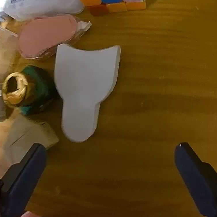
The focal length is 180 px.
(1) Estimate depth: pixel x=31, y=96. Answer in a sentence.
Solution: From where the picture was taken, pixel x=31, y=96 is about 135 mm away.
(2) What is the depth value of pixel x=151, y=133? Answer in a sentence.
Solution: Seen from the camera, pixel x=151, y=133 lies at a depth of 154 mm.
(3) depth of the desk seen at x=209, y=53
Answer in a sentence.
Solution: The camera sees the desk seen at x=209, y=53 at a depth of 138 mm.
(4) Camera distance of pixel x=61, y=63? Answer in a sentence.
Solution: In camera coordinates, pixel x=61, y=63 has a depth of 144 mm.
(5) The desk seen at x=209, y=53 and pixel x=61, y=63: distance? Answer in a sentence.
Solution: The distance of the desk seen at x=209, y=53 from pixel x=61, y=63 is about 132 mm.
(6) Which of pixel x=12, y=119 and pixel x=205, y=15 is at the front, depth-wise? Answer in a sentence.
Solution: Depth-wise, of pixel x=12, y=119 and pixel x=205, y=15, the nearer is pixel x=205, y=15.
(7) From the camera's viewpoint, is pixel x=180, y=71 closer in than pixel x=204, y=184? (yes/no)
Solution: no
